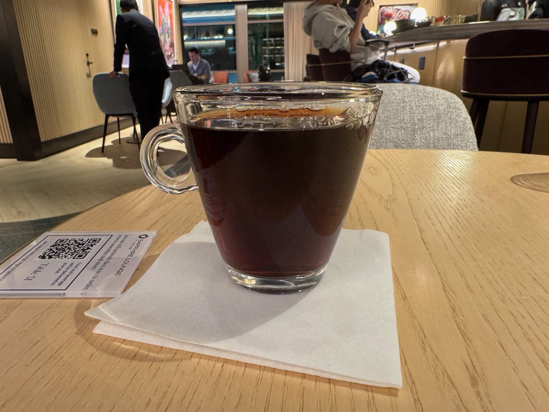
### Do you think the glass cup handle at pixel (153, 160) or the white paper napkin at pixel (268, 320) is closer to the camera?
the white paper napkin

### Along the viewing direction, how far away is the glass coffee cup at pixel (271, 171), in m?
approx. 0.203 m

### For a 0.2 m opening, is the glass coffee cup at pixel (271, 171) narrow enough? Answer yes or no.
yes

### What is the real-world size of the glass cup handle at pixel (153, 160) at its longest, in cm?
approx. 3.3 cm

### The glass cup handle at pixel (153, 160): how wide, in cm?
approx. 2.4 cm

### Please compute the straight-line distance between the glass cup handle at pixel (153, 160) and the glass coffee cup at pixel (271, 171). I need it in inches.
approx. 3.1 in

